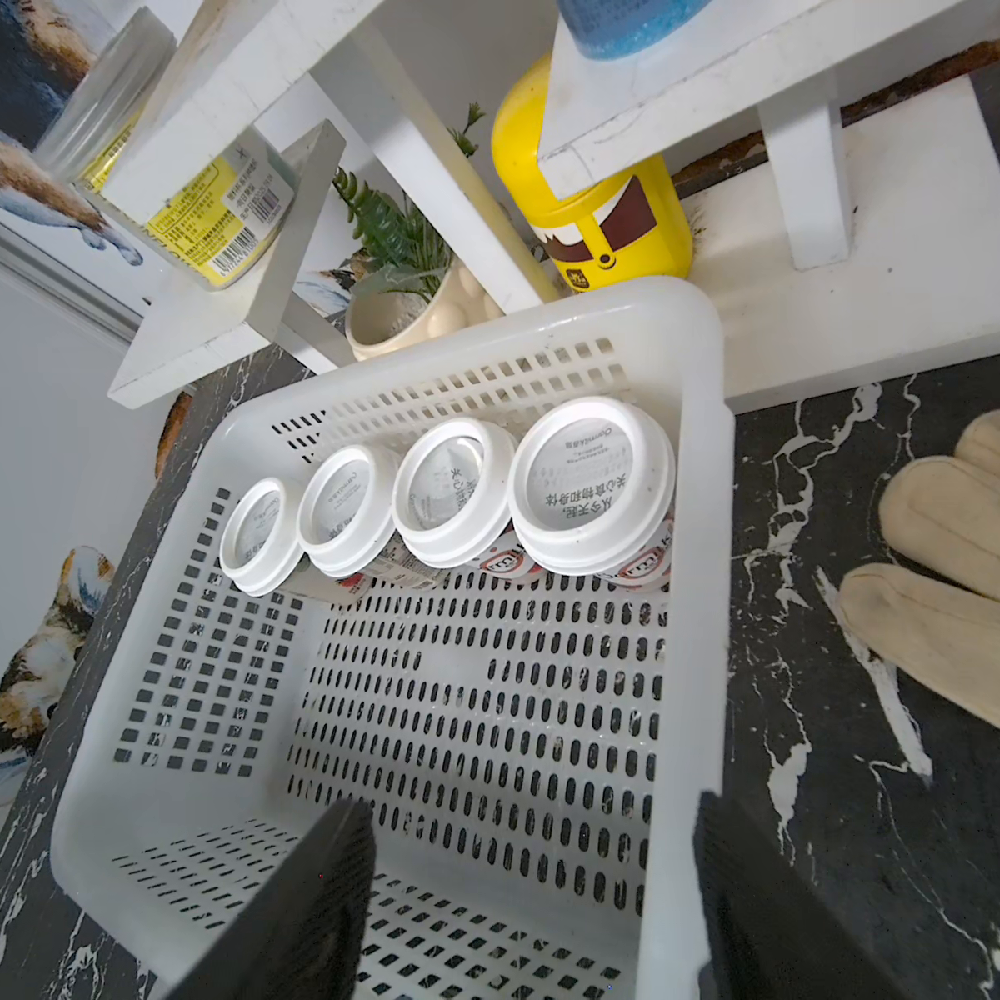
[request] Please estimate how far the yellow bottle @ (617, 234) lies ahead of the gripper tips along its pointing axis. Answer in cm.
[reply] 24.9 cm
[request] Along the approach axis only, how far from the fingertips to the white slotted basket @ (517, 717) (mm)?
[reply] 152 mm
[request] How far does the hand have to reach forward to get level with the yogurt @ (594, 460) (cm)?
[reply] 15.6 cm
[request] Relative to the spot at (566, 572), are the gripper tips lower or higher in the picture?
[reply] Lower
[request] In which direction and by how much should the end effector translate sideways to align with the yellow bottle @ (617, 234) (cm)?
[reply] Right: 4.0 cm
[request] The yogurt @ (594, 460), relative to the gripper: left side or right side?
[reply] Right
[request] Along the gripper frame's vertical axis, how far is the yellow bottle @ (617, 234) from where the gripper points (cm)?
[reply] Up: 7.6 cm
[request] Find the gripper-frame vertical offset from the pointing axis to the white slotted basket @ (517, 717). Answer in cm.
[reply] Down: 13.3 cm
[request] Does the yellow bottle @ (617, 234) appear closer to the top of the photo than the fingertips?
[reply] Yes
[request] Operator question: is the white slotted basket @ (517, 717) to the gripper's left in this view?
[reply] Yes
